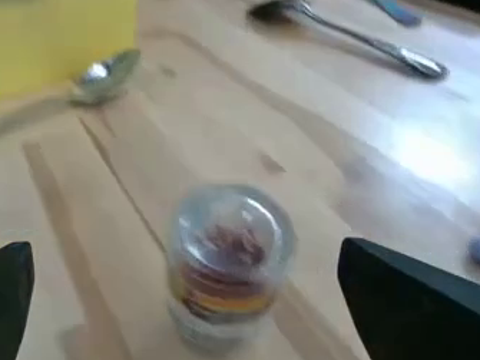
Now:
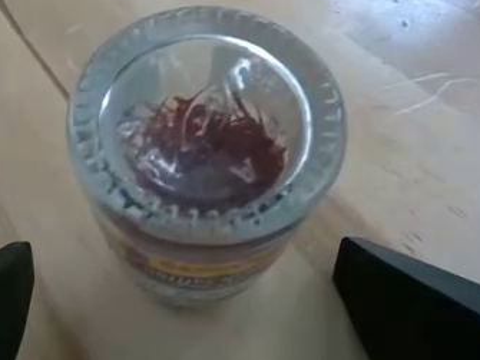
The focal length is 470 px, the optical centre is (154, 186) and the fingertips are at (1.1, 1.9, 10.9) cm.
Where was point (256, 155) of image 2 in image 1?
[252, 253]
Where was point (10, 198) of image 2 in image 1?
[101, 276]
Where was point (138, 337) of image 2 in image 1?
out of view
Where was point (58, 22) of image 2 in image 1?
[141, 173]
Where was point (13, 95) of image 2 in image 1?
[108, 212]
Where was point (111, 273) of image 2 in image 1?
[163, 329]
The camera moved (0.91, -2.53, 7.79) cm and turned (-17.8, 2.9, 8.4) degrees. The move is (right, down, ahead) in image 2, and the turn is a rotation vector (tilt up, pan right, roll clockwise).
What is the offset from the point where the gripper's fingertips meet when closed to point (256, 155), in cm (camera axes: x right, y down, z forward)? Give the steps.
Match in image 1: (252, 253)
Lens distortion: small
Corrected for the turn = (252, 253) rotated by (17.8, -2.9, -8.4) degrees = (226, 93)
Disparity in y = 93 - 155 = -62 px
Pixels from centre = 93 - 186 = -93 px
Depth = (focal length * move down - pixels from centre * move ahead) / disparity = (470 * (-2.53) - (-93) * 7.79) / (-62) = (-1189.1 - (-724.47)) / (-62) = -464.63 / (-62) = 7.5 cm
Right of the camera = (x - centre x) * depth / focal length = (256 - 154) * 7.5 / 470 = 1.6 cm
Down from the camera = (y - centre y) * depth / focal length = (155 - 186) * 7.5 / 470 = -0.5 cm
Offset = (right, down, depth) - fingertips = (1.6, -0.5, 7.5) - (1.1, 1.9, 10.9) = (0.5, -2.4, -3.4) cm
Between the fingers? no
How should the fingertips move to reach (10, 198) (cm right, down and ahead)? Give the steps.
Match in image 1: (101, 276)
Lens distortion: small
Corrected for the turn = (101, 276) rotated by (17.8, -2.9, -8.4) degrees = (80, 138)
Disparity in x = 80 - 10 = 70 px
Pixels from centre = 80 - 154 = -74 px
Depth = (focal length * move right - pixels from centre * move ahead) / disparity = (470 * 0.91 - (-74) * 7.79) / 70 = (427.7 - (-576.46)) / 70 = 1004.16 / 70 = 14.3 cm
Right of the camera = (x - centre x) * depth / focal length = (10 - 154) * 14.3 / 470 = -4.4 cm
Down from the camera = (y - centre y) * depth / focal length = (198 - 186) * 14.3 / 470 = 0.4 cm
Offset = (right, down, depth) - fingertips = (-4.4, 0.4, 14.3) - (1.1, 1.9, 10.9) = (-5.5, -1.5, 3.4) cm
Between the fingers? no
